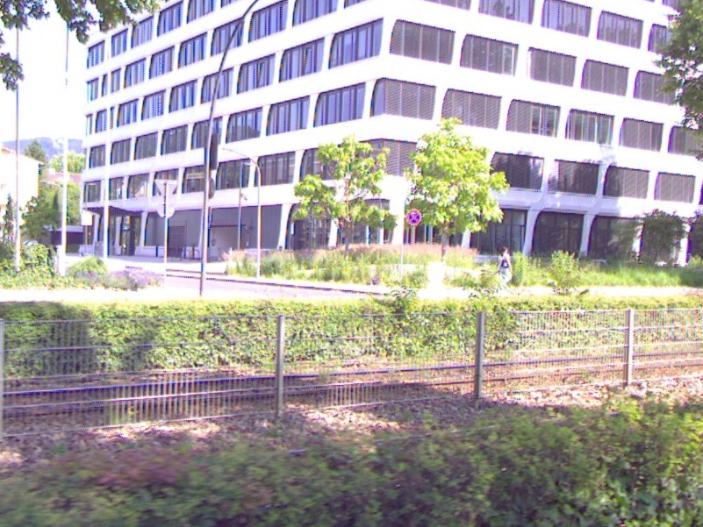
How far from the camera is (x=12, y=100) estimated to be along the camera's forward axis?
81.6ft

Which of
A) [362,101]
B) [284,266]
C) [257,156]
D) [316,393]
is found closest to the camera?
[316,393]

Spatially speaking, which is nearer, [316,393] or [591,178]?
[316,393]

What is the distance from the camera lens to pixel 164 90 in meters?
75.2

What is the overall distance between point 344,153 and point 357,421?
3899 centimetres

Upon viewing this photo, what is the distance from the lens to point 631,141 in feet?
224

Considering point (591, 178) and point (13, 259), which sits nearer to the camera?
point (13, 259)

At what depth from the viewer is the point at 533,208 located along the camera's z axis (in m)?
62.6

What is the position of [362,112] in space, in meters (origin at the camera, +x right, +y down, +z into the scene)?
(0.48, -8.90, 54.08)

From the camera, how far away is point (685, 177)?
73.3m

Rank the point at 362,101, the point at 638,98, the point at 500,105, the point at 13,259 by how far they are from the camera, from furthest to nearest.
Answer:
1. the point at 638,98
2. the point at 500,105
3. the point at 362,101
4. the point at 13,259

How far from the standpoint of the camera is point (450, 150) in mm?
41615

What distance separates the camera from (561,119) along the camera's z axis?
209ft

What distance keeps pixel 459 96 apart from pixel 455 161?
695 inches

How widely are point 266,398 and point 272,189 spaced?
54.6 m

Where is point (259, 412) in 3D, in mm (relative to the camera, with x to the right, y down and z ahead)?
(-805, 1238, 7412)

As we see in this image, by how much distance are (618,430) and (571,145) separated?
204ft

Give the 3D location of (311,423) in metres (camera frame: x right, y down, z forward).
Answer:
(-0.35, 1.28, 7.23)

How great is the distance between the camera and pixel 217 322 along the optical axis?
35.6ft

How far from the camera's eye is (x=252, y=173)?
64559 mm

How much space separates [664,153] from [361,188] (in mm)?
28873

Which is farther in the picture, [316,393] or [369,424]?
[316,393]

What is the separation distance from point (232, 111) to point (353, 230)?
18150mm
